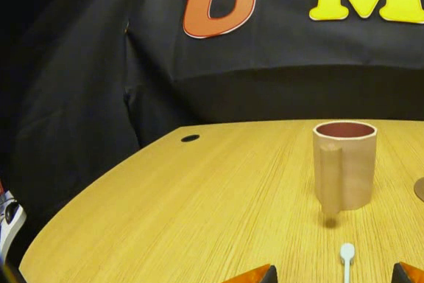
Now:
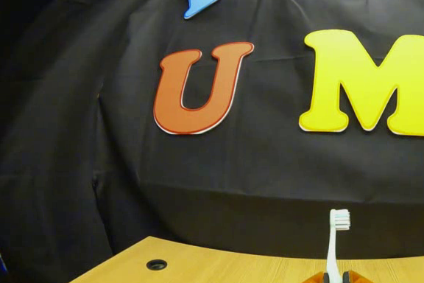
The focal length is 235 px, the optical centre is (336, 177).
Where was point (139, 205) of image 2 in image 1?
[170, 105]
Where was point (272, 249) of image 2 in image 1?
[291, 114]
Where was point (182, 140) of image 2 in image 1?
[211, 40]
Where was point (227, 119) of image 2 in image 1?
[250, 19]
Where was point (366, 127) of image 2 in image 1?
[363, 15]
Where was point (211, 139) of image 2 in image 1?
[237, 34]
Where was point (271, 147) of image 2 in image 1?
[288, 33]
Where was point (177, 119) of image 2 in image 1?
[205, 27]
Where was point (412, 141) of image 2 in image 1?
[401, 25]
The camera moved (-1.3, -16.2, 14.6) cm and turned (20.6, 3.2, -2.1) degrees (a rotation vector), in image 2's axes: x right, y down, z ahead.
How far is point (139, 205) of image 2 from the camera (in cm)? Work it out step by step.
Match in image 1: (170, 105)
Lens distortion: too large to triangulate
Depth ≈ 49.1 cm
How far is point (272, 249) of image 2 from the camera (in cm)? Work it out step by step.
Match in image 1: (291, 114)
Lens distortion: too large to triangulate
Depth ≈ 50.7 cm
